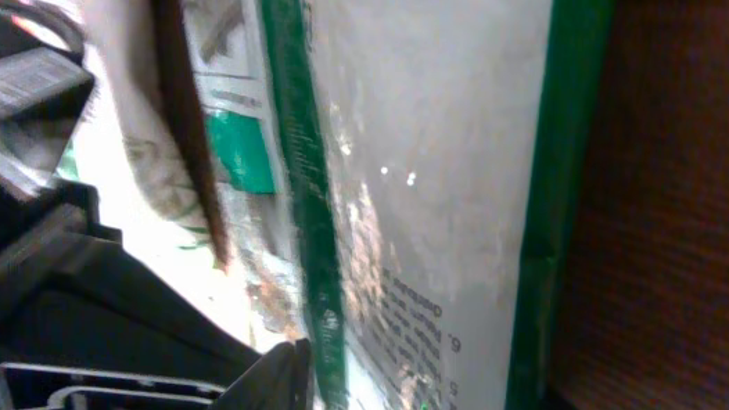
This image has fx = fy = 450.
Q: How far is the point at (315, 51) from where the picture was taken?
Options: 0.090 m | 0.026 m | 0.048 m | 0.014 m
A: 0.090 m
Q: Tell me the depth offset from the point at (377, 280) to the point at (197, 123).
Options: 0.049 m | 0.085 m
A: 0.085 m
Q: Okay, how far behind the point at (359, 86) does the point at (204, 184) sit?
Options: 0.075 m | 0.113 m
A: 0.113 m
